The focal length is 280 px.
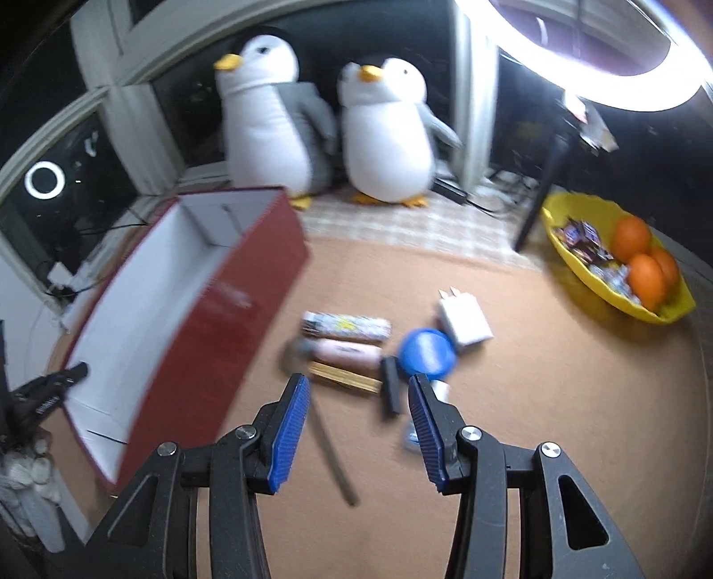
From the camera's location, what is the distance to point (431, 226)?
333mm

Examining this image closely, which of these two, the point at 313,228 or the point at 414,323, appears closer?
the point at 414,323

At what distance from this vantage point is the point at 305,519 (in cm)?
17.2

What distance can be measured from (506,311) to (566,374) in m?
0.093

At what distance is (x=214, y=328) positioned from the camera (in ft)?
0.632

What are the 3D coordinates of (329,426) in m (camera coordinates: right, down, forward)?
(-0.024, 0.098, 0.215)

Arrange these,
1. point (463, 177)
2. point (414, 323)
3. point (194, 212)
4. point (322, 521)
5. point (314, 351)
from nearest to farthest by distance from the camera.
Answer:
point (322, 521) → point (314, 351) → point (414, 323) → point (194, 212) → point (463, 177)

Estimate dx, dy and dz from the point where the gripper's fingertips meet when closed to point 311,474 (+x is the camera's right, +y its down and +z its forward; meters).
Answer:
(-0.039, 0.098, 0.064)

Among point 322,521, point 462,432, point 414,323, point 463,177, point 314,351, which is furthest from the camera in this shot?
point 463,177

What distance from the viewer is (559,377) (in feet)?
0.679

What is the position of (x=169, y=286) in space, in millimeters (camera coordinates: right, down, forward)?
(-262, -33, 316)

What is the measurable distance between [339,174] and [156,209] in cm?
46.3

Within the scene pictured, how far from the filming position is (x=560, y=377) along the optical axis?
207mm

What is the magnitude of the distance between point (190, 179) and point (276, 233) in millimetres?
512

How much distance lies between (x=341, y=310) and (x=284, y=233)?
96 millimetres

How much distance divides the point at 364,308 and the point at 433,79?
0.345 metres

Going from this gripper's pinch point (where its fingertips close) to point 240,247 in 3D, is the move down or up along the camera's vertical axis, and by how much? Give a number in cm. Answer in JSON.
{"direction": "up", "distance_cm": 8.6}

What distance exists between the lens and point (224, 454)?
6.4cm

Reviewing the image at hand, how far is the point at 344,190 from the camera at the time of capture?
40.2 cm

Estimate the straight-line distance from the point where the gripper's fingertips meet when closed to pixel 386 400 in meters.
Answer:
0.094

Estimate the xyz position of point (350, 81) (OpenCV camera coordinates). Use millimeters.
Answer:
(-9, -272, 243)

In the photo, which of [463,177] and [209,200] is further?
[463,177]

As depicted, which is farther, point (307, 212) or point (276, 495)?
point (307, 212)

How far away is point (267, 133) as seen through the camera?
0.295 m

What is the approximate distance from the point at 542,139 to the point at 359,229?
0.271 metres

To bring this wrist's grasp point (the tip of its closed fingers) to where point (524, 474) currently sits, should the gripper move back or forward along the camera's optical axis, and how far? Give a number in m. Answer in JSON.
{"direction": "back", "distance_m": 0.071}

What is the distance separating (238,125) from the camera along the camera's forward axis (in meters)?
0.290
